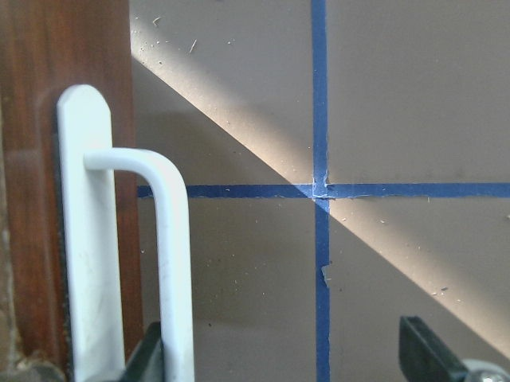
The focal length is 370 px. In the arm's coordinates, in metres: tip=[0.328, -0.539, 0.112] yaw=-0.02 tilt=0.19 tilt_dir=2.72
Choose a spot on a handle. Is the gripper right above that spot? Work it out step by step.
Handle: at (89, 161)
Going straight down, the gripper lands at: (301, 266)
Error right in the picture ~ -0.059 m
Error up in the picture ~ 0.071 m
Picture right, in the arm's axes = (cos(yaw), sin(yaw)) = (cos(-0.02), sin(-0.02)) = (1.000, -0.020)
Picture up, in the arm's axes = (-sin(yaw), cos(yaw)) = (0.020, 1.000)
Move = error right * picture right + error up * picture up = -0.059 * (1.000, -0.020) + 0.071 * (0.020, 1.000) = (-0.058, 0.072) m
Goal = tip + move = (0.328, -0.539) + (-0.058, 0.072) = (0.270, -0.467) m
Length of the move = sqrt((-0.058)**2 + 0.072**2) = 0.092 m
Lined up (within 0.02 m)? 0.092 >= 0.02, so no
